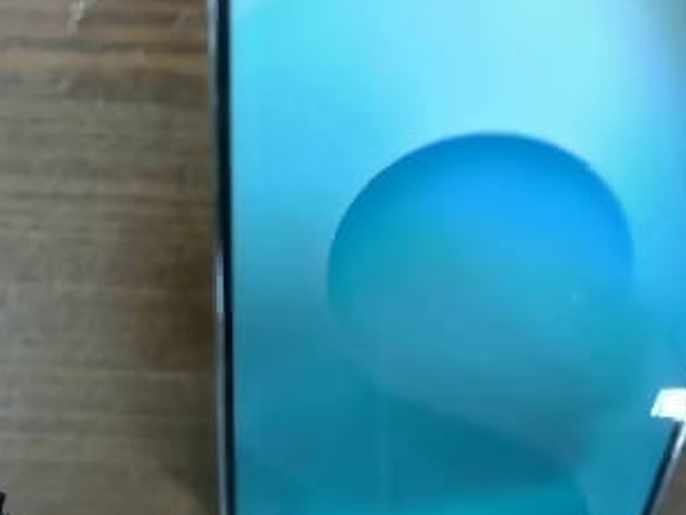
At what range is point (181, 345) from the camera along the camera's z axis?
0.115 metres

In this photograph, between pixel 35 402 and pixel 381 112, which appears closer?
pixel 381 112

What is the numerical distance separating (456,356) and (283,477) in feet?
0.115

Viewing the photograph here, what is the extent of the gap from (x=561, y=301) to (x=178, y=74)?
0.059m

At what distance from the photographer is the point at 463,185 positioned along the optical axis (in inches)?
3.65

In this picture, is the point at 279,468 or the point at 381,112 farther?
the point at 279,468

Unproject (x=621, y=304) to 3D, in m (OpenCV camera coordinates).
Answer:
(0.038, 0.006, 0.099)

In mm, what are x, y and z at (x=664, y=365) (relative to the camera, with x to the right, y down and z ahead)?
(46, 16, 104)

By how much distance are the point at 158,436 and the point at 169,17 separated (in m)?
0.067

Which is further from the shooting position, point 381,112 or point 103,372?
point 103,372

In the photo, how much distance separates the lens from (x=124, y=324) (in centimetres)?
11.3

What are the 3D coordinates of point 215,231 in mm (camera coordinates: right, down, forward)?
(-18, -4, 106)

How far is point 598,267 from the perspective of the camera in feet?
0.318

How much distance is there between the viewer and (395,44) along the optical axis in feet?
0.282

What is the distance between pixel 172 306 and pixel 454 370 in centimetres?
4.3

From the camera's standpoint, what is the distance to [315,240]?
9.7 cm

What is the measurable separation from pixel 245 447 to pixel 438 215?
0.158 feet

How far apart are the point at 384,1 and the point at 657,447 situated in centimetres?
7.8

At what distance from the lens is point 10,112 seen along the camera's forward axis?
3.91 inches

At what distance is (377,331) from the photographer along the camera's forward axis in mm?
102

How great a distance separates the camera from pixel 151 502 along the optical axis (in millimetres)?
129
